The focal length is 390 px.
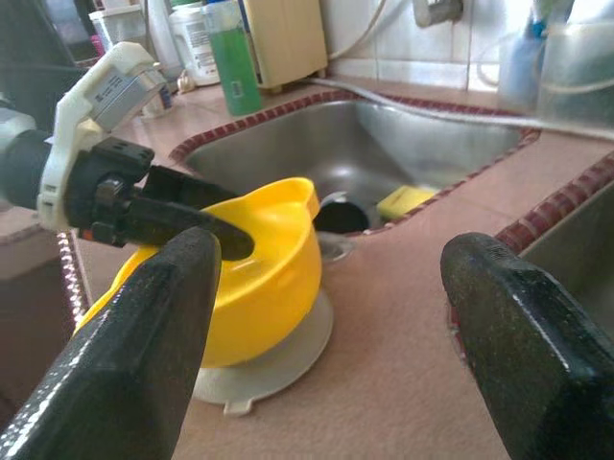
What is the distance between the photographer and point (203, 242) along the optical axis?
0.09 meters

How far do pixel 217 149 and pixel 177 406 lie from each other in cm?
58.1

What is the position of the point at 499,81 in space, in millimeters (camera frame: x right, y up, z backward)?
(237, 175, -468)

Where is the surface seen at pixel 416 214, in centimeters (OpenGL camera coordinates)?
(9.0, 0.8, -31.1)

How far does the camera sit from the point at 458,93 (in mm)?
561

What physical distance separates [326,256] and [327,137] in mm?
463

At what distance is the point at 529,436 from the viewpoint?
66mm

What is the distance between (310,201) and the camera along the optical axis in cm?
21.5

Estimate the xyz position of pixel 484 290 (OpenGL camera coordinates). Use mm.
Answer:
(37, -14, -78)

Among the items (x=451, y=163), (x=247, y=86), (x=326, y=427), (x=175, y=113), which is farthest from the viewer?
(x=175, y=113)

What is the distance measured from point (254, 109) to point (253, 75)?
5.6 centimetres

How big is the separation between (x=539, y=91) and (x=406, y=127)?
0.696ft

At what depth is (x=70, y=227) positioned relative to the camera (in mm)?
223

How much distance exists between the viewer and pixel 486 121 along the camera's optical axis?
1.497ft

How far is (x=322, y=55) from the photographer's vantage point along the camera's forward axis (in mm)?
756

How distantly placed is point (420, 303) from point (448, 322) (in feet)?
0.07

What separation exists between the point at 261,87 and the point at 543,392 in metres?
0.72

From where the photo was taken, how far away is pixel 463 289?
0.292 feet

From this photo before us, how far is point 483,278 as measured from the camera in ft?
0.26

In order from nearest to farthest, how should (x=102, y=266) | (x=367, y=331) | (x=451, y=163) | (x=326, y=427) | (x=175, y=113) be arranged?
(x=326, y=427) → (x=367, y=331) → (x=102, y=266) → (x=451, y=163) → (x=175, y=113)

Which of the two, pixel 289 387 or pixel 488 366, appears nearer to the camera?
pixel 488 366

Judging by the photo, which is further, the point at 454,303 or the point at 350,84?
the point at 350,84

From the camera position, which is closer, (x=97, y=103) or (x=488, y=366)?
(x=488, y=366)
